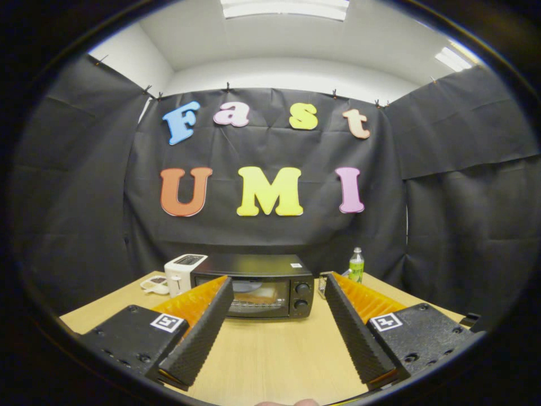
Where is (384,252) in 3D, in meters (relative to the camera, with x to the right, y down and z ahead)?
(0.694, 0.345, 0.934)

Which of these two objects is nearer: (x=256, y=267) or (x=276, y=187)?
(x=256, y=267)

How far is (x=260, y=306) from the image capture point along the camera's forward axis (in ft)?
1.387

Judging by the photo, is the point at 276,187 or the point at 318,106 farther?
the point at 318,106

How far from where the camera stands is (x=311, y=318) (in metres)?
0.422

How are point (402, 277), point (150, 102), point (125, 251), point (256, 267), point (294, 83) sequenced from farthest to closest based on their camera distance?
point (294, 83), point (150, 102), point (402, 277), point (125, 251), point (256, 267)

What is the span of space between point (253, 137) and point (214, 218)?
0.598m

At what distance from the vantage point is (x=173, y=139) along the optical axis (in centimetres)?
103.5

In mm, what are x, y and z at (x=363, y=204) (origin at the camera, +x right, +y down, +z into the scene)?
(543, 9, 989)

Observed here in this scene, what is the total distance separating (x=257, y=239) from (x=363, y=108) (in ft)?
4.541

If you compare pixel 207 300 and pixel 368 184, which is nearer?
pixel 207 300

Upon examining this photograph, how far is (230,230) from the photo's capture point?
3.004ft

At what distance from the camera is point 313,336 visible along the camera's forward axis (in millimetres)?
335

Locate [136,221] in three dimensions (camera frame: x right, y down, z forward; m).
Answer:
(-0.787, 0.112, 0.871)

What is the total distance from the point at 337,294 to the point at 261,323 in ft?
1.442

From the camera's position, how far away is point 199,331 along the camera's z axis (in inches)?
2.54

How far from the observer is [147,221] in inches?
34.35

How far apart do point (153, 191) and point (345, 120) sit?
4.549ft

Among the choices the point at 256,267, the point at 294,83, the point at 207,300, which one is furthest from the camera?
the point at 294,83

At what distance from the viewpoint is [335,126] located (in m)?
1.128

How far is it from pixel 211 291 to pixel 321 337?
1.349 feet

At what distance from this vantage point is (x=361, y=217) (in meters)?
0.993

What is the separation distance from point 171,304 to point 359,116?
1542 mm
